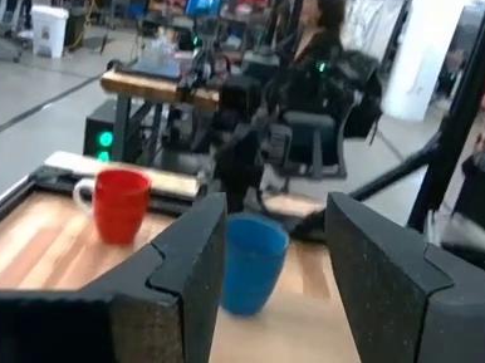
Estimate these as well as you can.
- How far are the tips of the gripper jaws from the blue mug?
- ~415 mm
